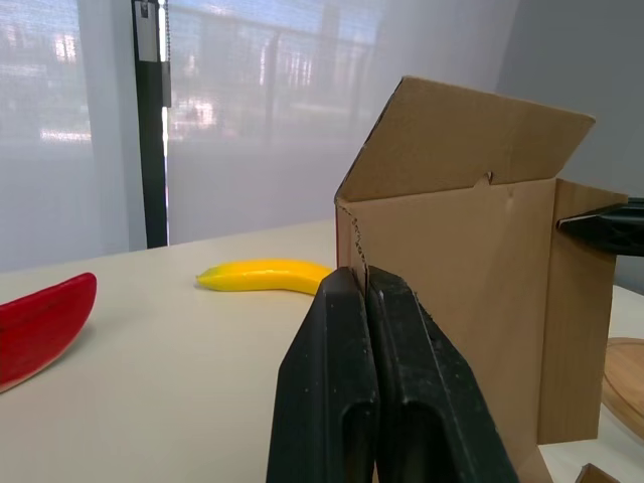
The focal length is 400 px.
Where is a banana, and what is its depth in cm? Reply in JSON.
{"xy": [267, 274], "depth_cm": 47.3}
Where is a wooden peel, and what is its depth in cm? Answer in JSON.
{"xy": [622, 386], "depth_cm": 38.2}
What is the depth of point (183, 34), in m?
0.624
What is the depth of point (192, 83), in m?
0.670
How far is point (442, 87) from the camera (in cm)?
10.0
